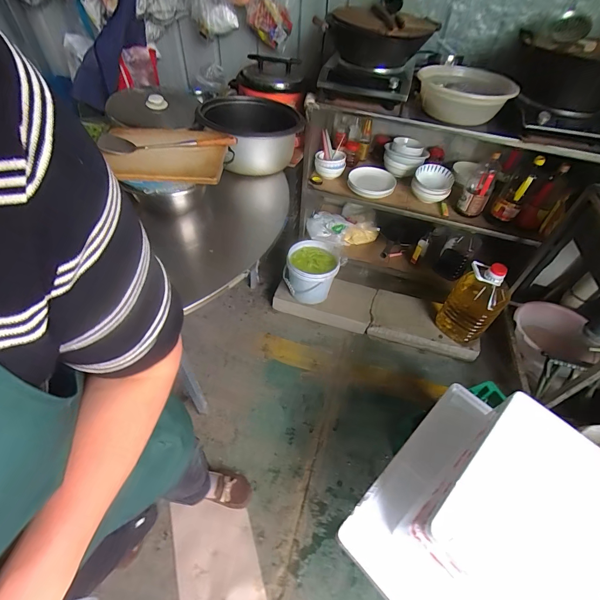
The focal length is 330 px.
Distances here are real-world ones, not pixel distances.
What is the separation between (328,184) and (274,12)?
2.179 ft

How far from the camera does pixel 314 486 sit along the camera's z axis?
1176 mm

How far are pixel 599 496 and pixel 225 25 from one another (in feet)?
5.208

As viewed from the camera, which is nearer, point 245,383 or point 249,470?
point 249,470

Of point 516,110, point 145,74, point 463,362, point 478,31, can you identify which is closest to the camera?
point 478,31

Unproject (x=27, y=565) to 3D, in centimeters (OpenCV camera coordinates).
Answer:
(-21.4, 20.9, 25.8)

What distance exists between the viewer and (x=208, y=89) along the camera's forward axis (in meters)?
1.247

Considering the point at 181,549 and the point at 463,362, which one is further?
the point at 463,362

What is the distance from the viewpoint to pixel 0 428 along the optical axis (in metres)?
0.163

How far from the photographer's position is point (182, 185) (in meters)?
0.856

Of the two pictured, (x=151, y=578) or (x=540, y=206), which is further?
(x=540, y=206)

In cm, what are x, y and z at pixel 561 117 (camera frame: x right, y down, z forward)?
(67.6, -47.0, 84.6)

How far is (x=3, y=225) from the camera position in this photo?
5.14 inches

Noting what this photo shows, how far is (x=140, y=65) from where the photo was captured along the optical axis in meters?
1.186

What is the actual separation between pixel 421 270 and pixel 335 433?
923mm

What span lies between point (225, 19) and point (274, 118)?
1.011ft

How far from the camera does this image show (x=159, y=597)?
963mm

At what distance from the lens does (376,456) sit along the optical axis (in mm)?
1211

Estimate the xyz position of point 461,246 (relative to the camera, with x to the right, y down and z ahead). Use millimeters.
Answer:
(743, -244, 1508)

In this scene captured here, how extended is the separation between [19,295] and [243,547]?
121.5cm

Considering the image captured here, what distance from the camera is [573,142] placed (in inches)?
34.80

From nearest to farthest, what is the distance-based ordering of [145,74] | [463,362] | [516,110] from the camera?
[516,110] → [145,74] → [463,362]

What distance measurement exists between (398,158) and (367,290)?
60.3cm
